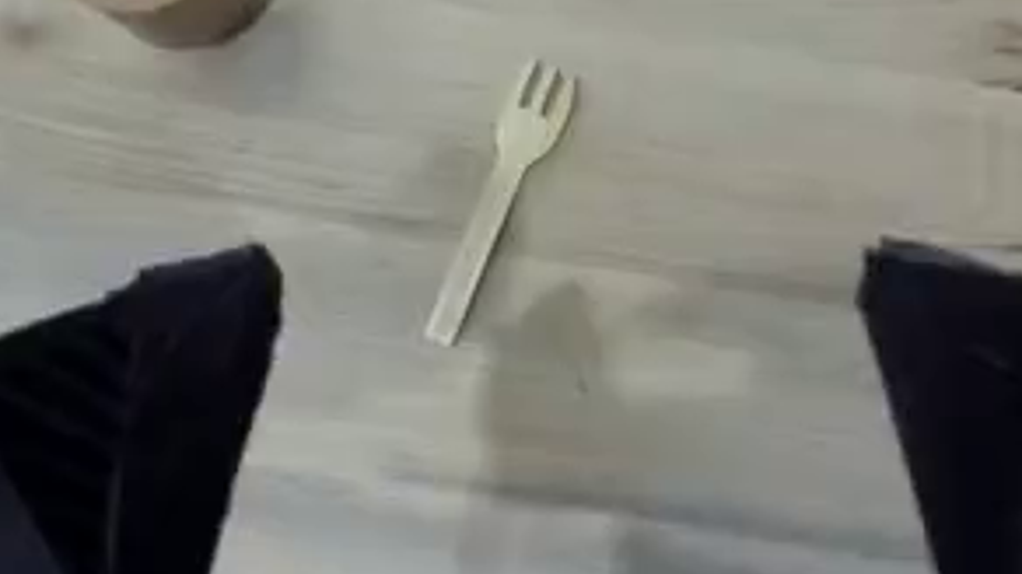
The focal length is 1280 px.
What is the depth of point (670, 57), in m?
0.486
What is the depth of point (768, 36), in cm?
48.6
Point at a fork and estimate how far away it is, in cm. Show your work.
Location: (533, 117)
Endpoints: (426, 334), (557, 71)
Apparent span = √((557 − 426)² + (334 − 71)²) = 294 px
Real span ≈ 11.0 cm
Depth = focal length × real span ÷ apparent span = 1280 × 11.0 ÷ 294 = 47.9 cm
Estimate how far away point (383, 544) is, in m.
0.468
